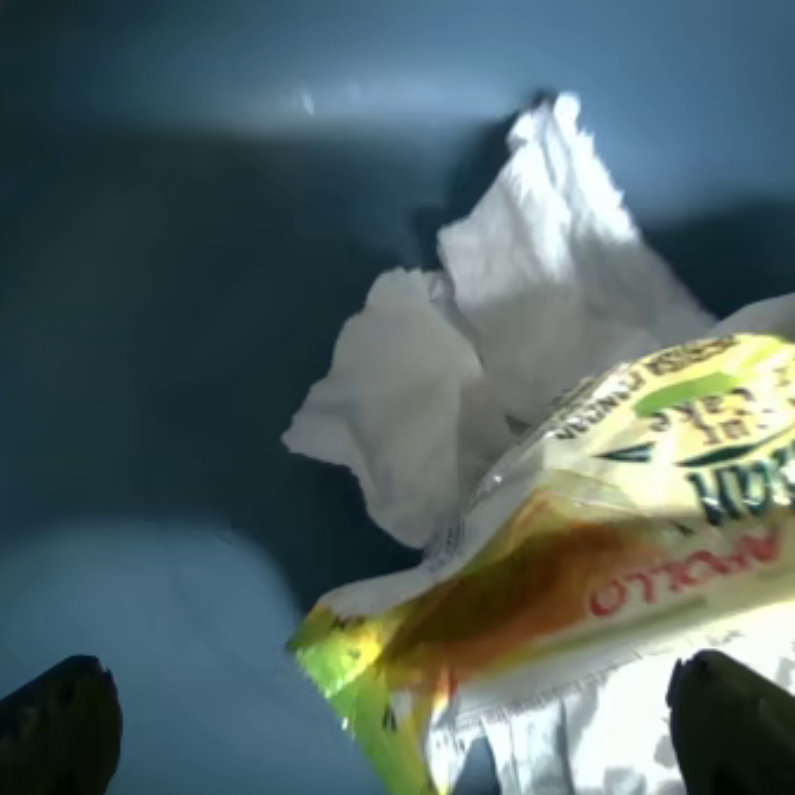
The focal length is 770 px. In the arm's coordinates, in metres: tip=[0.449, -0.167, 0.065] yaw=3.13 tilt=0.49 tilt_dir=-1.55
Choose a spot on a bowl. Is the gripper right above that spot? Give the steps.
Bowl: pixel (159, 173)
Where the gripper would land: (385, 634)
Gap right in the picture ≈ -0.045 m
Gap up in the picture ≈ 0.083 m
Picture right, in the arm's axes = (cos(yaw), sin(yaw)) = (cos(3.13), sin(3.13)) = (-1.000, 0.012)
Picture up, in the arm's axes = (-sin(yaw), cos(yaw)) = (-0.012, -1.000)
Move = gap right · picture right + gap up · picture up = -0.045 · (-1.000, 0.012) + 0.083 · (-0.012, -1.000) = (0.044, -0.084) m
Goal = tip + move = (0.449, -0.167) + (0.044, -0.084) = (0.493, -0.251) m
Distance to move = √(0.044² + (-0.084)²) = 0.095 m
Lined up (within 0.02 m)? 0.095 ≥ 0.02, so no
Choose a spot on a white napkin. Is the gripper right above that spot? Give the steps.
White napkin: pixel (553, 303)
Where the gripper would land: (385, 634)
Gap right in the picture ≈ 0.031 m
Gap up in the picture ≈ 0.058 m
Picture right, in the arm's axes = (cos(yaw), sin(yaw)) = (cos(3.13), sin(3.13)) = (-1.000, 0.012)
Picture up, in the arm's axes = (-sin(yaw), cos(yaw)) = (-0.012, -1.000)
Move = gap right · picture right + gap up · picture up = 0.031 · (-1.000, 0.012) + 0.058 · (-0.012, -1.000) = (-0.032, -0.058) m
Goal = tip + move = (0.449, -0.167) + (-0.032, -0.058) = (0.417, -0.225) m
Distance to move = √((-0.032)² + (-0.058)²) = 0.066 m
Lined up (within 0.02 m)? 0.066 ≥ 0.02, so no
